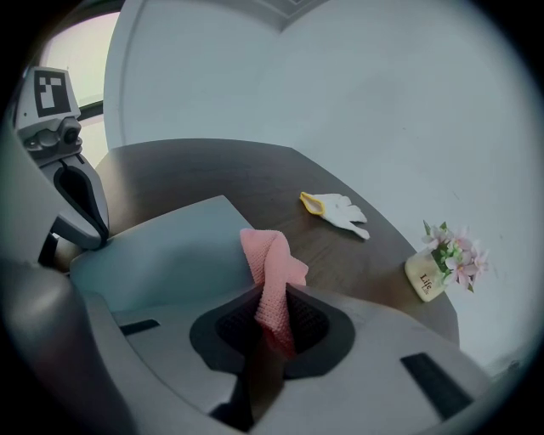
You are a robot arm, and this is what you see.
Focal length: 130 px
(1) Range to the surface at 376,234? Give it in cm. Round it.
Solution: Approx. 30cm
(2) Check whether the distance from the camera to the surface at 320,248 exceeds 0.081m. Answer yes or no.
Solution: Yes
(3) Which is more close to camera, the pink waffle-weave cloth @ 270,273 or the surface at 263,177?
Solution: The pink waffle-weave cloth @ 270,273
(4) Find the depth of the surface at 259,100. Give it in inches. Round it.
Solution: Approx. 17in
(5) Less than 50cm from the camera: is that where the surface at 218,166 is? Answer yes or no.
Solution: Yes
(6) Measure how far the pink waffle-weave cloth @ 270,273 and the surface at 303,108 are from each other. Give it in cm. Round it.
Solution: Approx. 80cm
